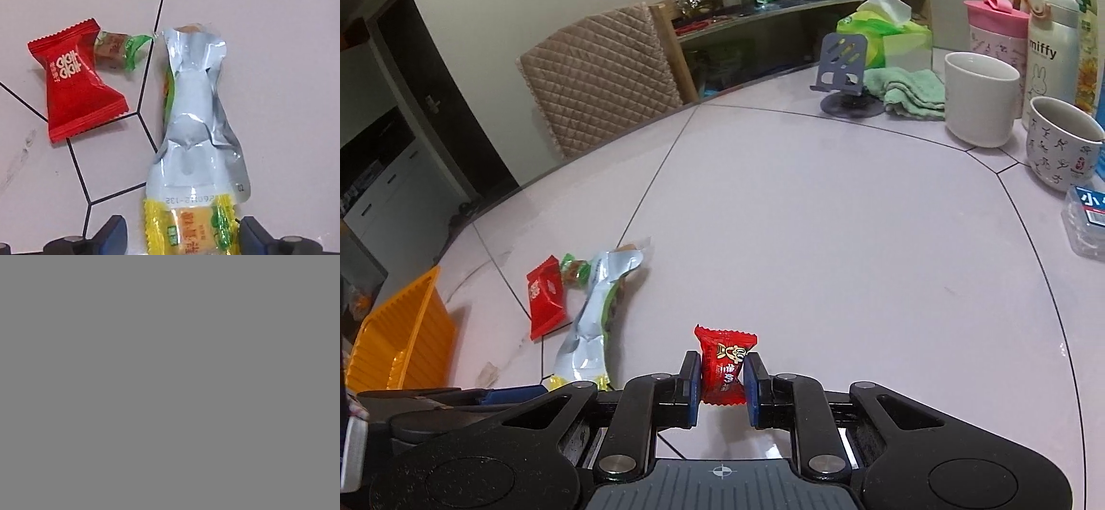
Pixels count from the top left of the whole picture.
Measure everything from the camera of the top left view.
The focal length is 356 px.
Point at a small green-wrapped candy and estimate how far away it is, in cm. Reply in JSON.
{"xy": [119, 50], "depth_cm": 21.8}
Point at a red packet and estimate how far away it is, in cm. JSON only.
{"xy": [76, 88], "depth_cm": 19.0}
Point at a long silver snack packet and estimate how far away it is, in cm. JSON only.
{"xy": [198, 122], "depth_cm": 18.7}
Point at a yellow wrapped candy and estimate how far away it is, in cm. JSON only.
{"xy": [188, 241], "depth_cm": 16.2}
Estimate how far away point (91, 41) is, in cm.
21.0
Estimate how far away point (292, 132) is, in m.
0.217
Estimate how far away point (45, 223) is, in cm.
17.2
